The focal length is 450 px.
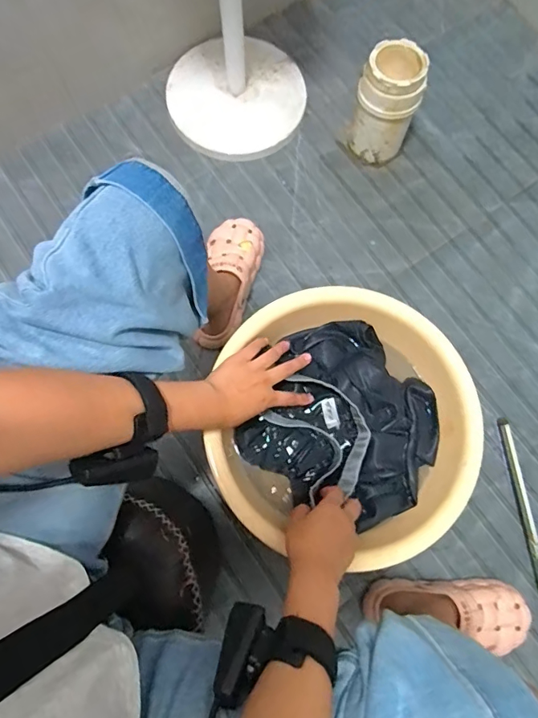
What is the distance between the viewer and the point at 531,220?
880mm

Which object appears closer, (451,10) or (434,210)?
(434,210)

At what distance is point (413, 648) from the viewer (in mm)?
357

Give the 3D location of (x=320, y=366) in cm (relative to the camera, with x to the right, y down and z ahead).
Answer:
(6.6, 1.0, 57.3)

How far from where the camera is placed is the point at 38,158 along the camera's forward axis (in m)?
0.89

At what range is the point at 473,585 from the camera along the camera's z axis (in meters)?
0.68

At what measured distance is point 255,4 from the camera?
1.05m

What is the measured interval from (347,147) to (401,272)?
0.28 metres

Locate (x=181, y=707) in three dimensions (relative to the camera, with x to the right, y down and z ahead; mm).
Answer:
(-68, 272, 350)

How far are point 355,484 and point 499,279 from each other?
21.83 inches

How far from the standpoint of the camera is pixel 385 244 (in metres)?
0.87

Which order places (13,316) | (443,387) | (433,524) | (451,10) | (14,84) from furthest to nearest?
(451,10) > (14,84) > (443,387) > (433,524) > (13,316)

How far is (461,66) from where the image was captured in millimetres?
963

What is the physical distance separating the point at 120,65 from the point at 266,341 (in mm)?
763

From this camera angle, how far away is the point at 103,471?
1.234ft

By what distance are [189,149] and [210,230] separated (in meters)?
0.20

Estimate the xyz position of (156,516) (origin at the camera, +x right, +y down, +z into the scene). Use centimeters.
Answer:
(-12.3, 17.4, 49.5)

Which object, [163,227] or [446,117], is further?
[446,117]

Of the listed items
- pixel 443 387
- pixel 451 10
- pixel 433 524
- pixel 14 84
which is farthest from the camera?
pixel 451 10

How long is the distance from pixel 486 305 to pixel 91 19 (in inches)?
35.03

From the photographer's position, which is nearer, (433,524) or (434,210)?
(433,524)

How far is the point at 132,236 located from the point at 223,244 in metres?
0.43

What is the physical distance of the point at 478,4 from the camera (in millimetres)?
1009
